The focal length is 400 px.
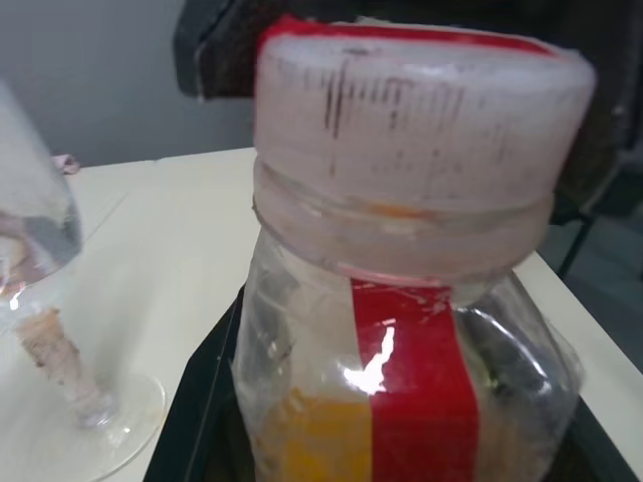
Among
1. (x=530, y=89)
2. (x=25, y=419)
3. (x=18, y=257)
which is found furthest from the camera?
(x=25, y=419)

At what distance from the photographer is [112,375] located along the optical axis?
0.823 ft

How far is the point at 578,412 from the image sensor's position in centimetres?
6.4

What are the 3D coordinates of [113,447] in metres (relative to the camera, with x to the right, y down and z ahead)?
(-0.111, 0.110, 0.208)

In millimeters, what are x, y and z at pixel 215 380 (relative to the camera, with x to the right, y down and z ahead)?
(-17, 22, 63)

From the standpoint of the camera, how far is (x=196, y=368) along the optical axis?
0.215ft

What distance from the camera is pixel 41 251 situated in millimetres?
162

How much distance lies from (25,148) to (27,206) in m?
0.024

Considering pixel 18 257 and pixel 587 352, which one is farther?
pixel 587 352

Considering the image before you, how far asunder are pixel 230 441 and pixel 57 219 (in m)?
0.143

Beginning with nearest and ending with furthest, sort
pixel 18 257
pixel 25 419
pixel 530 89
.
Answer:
pixel 530 89 → pixel 18 257 → pixel 25 419

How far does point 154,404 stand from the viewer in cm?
22.9

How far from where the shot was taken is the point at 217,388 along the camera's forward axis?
0.061m

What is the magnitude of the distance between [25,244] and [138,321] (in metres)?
0.147

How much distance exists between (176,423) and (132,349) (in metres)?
0.241

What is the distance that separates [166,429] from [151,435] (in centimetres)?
18.6

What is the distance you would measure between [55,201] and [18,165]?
1.9 cm

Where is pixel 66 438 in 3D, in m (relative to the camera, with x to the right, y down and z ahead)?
(-0.141, 0.109, 0.216)

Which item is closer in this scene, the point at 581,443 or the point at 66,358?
the point at 581,443

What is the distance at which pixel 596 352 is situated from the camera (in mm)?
237

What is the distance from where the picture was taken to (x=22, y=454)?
211mm

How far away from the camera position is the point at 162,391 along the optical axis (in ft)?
0.772
